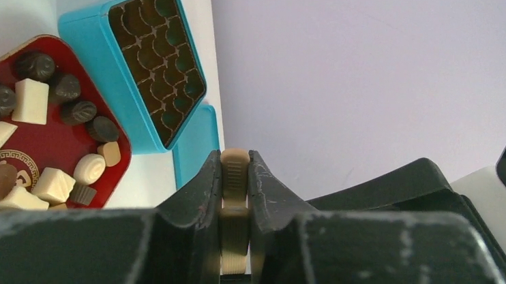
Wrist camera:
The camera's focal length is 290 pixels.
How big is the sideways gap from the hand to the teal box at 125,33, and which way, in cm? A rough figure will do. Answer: left by 12 centimetres
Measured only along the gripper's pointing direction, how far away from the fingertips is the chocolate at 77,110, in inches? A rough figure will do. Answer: 4 inches
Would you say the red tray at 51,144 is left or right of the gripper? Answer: left
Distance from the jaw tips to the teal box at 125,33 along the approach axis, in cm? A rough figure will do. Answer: 20 centimetres
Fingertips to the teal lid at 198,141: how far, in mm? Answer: 437 millimetres
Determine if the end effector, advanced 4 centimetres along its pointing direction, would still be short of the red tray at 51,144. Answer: yes
